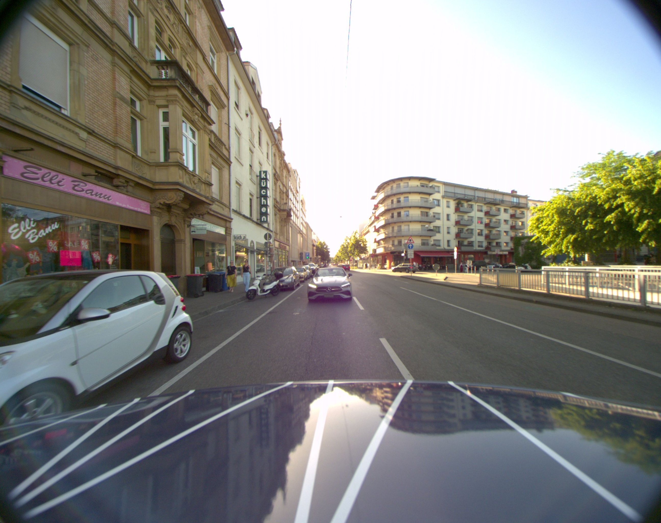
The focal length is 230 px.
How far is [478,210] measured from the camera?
54.0 metres

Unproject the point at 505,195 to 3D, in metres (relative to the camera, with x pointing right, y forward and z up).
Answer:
(43.08, 57.46, 16.98)

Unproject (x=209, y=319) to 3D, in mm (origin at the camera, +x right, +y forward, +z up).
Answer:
(-4083, 7741, -1839)

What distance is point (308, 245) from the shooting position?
6649 centimetres

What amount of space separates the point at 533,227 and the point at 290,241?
30011 mm

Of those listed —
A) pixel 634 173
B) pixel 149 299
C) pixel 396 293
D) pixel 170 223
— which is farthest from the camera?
pixel 634 173

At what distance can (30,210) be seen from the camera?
17.1 feet

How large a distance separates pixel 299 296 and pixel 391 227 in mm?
39424

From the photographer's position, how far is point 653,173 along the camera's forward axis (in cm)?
1390

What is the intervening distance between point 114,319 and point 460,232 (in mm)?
56002

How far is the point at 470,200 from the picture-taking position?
51.0 meters

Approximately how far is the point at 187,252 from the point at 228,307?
11.9ft

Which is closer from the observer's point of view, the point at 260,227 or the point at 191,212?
the point at 191,212

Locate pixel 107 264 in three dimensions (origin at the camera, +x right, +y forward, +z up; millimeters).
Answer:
(-7606, 7871, -4)

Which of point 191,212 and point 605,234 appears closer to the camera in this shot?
point 191,212

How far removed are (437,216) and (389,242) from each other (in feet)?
37.5

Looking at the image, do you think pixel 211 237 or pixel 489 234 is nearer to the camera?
pixel 211 237

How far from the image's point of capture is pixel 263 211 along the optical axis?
68.9 ft

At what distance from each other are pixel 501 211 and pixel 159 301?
70.9m

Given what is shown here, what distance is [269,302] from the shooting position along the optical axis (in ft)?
35.4

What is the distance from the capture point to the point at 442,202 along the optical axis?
48581 millimetres

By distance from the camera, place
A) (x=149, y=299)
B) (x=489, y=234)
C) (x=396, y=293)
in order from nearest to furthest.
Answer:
1. (x=149, y=299)
2. (x=396, y=293)
3. (x=489, y=234)

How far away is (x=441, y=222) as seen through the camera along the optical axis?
48453 mm
